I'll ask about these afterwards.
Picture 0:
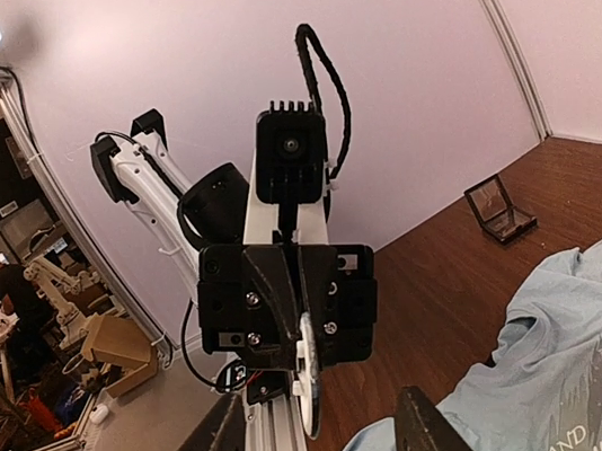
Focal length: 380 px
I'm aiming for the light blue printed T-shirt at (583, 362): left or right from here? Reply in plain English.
Relative to the gripper, the light blue printed T-shirt at (583, 362) is on the right.
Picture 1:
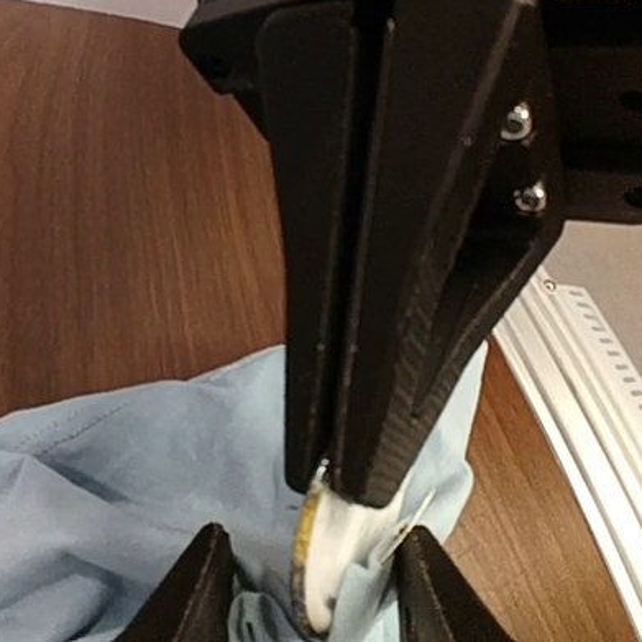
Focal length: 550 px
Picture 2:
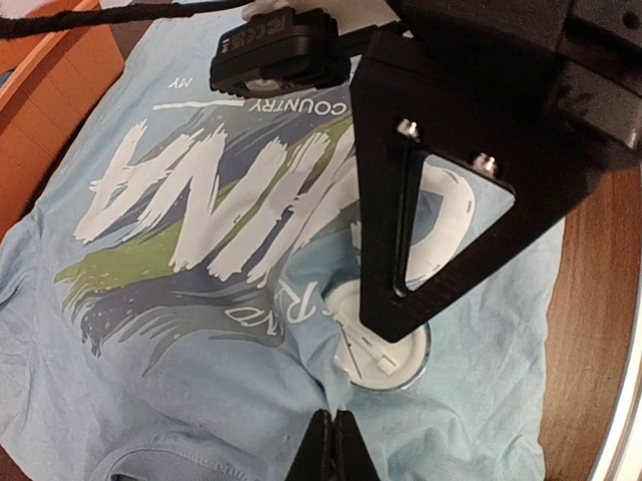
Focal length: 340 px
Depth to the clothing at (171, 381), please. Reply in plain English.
The camera depth at the clothing at (171, 381) is 140mm.
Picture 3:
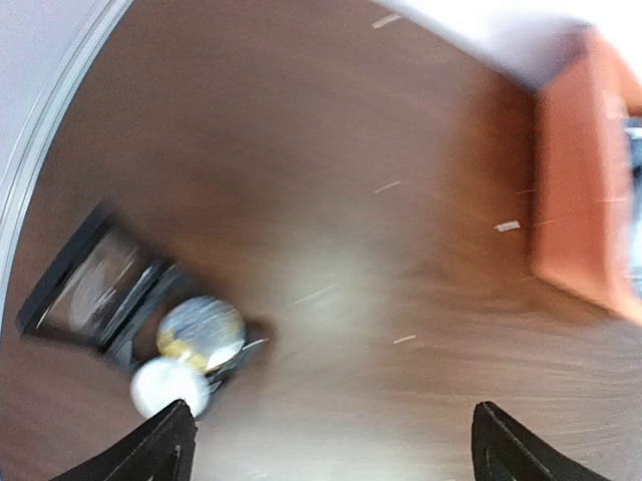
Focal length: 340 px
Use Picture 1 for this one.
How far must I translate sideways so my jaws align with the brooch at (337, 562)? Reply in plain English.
The lateral shift required before the jaws line up with the brooch at (337, 562) is 3mm to the right.
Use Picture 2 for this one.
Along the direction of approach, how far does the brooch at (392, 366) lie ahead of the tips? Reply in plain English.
Measured along the approach axis, the fingertips are short of the brooch at (392, 366) by 19mm.
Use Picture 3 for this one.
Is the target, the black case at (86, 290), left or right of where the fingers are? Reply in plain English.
Relative to my fingers, the black case at (86, 290) is on my left.
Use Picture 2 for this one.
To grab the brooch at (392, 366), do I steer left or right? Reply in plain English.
To center on the brooch at (392, 366), the arm must translate right.
